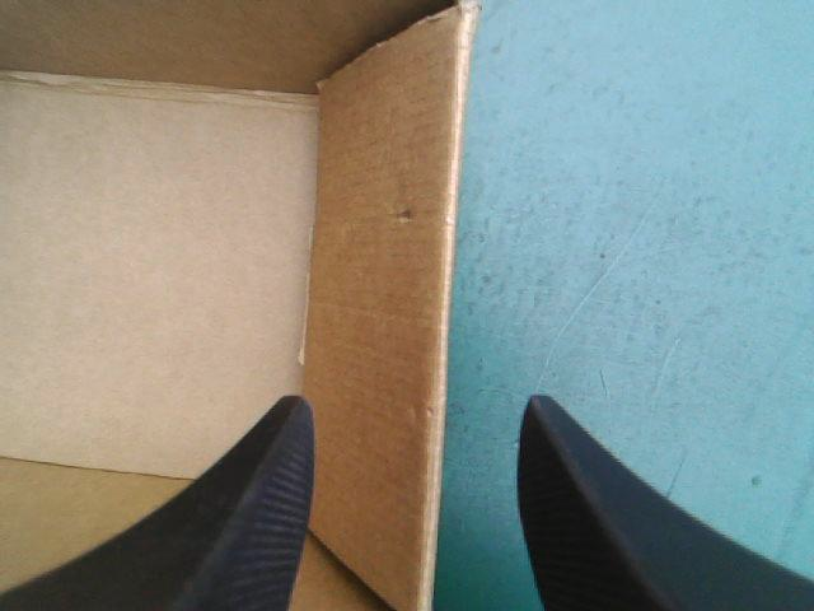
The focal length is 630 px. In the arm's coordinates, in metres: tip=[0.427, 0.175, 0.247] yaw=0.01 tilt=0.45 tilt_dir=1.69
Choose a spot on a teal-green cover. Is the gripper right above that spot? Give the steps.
Teal-green cover: pixel (634, 257)
Where the gripper would land: (419, 412)
Offset right in the picture ≈ 0.092 m
Offset up in the picture ≈ 0.056 m
Picture right, in the arm's axes = (cos(yaw), sin(yaw)) = (cos(0.01), sin(0.01)) = (1.000, 0.010)
Picture up, in the arm's axes = (-sin(yaw), cos(yaw)) = (-0.010, 1.000)
Move = offset right * picture right + offset up * picture up = 0.092 * (1.000, 0.010) + 0.056 * (-0.010, 1.000) = (0.091, 0.057) m
New position = tip + move = (0.427, 0.175) + (0.091, 0.057) = (0.518, 0.232) m
Length of the move = sqrt(0.091^2 + 0.057^2) = 0.107 m
Lined up (within 0.02 m)? 0.107 >= 0.02, so no
